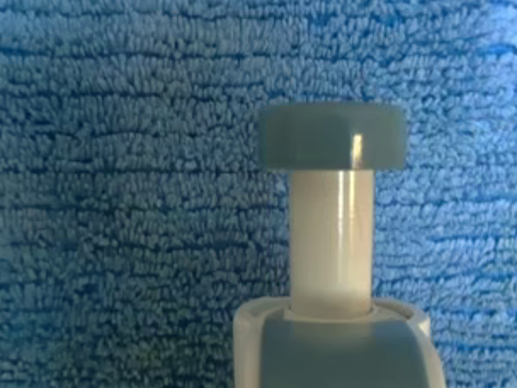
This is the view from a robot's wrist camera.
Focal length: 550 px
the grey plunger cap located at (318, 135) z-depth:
69 mm
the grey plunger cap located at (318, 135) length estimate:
19 mm
